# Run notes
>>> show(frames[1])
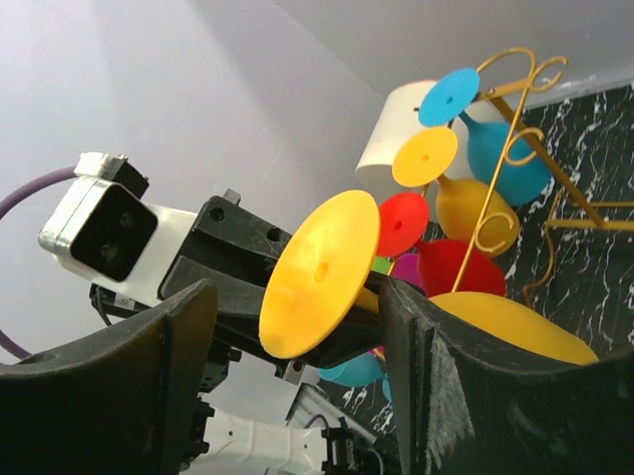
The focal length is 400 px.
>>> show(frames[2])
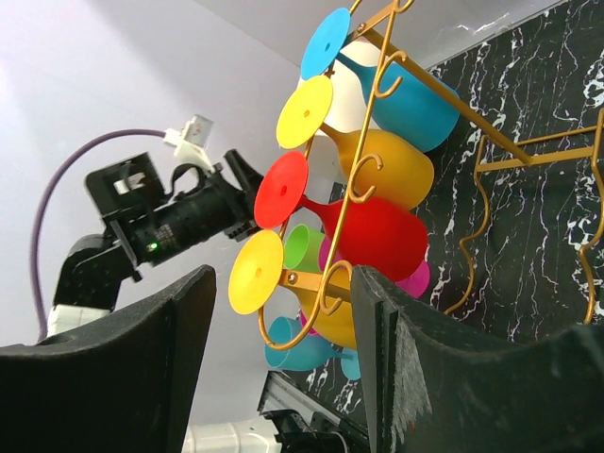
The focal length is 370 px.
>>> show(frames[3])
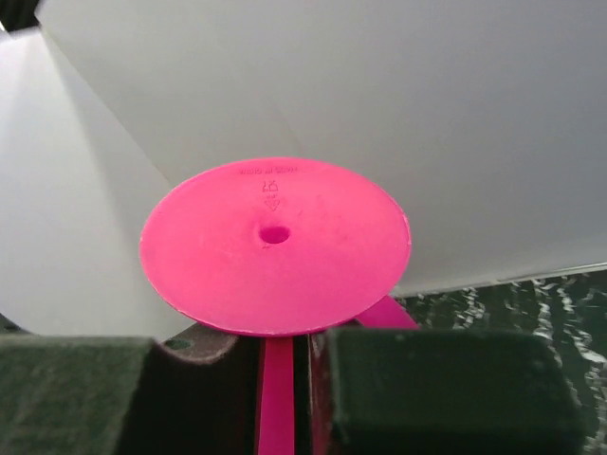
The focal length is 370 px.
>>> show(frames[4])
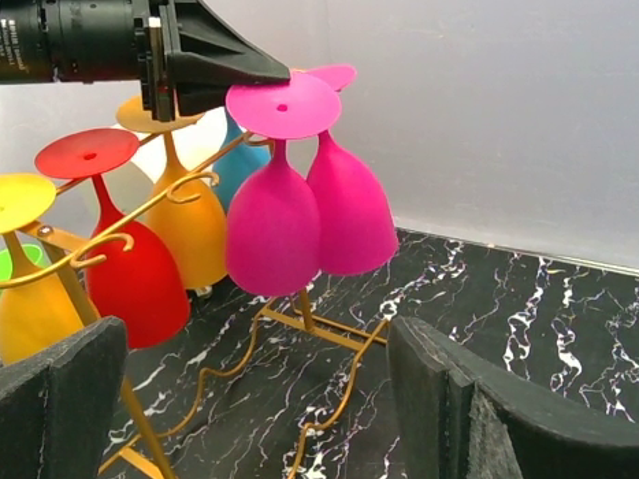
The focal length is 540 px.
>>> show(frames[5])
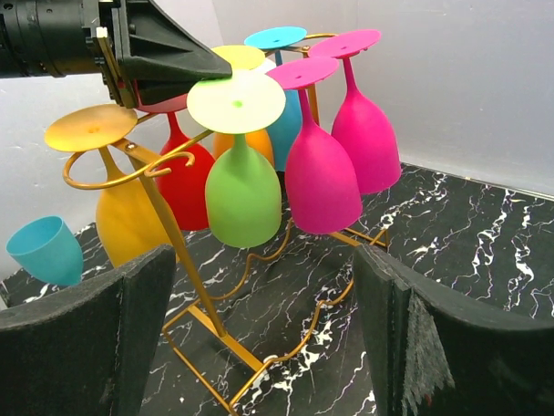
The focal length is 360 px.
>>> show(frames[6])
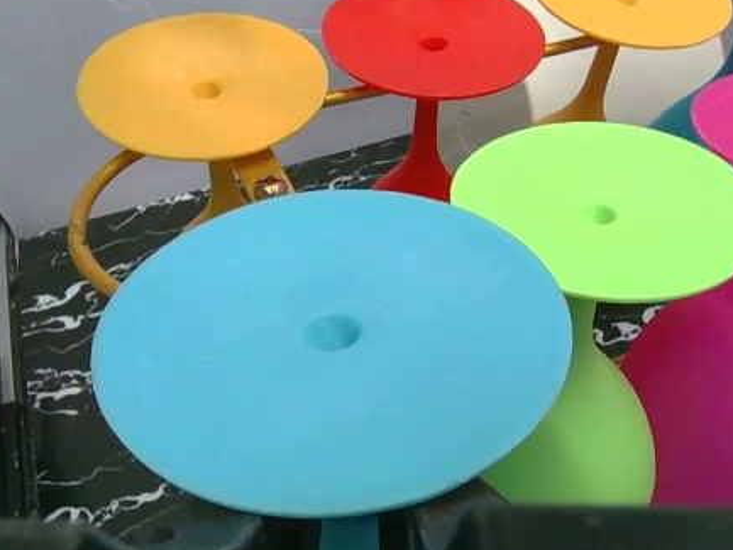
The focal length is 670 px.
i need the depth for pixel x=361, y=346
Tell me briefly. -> About 100 mm from the camera.
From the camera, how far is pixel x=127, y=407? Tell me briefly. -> About 92 mm.
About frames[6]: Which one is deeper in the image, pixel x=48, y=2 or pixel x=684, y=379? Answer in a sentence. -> I'd go with pixel x=48, y=2.
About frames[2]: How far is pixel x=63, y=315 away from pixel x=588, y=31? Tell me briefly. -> Close to 735 mm.
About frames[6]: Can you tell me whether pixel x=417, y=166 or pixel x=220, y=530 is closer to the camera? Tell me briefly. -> Closer: pixel x=220, y=530
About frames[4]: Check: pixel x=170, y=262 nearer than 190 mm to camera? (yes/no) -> No.
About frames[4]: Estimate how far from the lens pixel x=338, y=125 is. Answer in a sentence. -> The camera is 860 mm from pixel x=338, y=125.
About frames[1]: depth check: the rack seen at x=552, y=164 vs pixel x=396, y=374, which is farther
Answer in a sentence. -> I'd go with the rack seen at x=552, y=164.
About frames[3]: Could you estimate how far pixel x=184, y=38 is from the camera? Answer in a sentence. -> It's roughly 742 mm from the lens.
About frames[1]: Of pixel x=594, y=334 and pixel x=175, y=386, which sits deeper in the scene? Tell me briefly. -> pixel x=594, y=334
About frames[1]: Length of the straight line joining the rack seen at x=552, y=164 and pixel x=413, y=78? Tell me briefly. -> ~545 mm
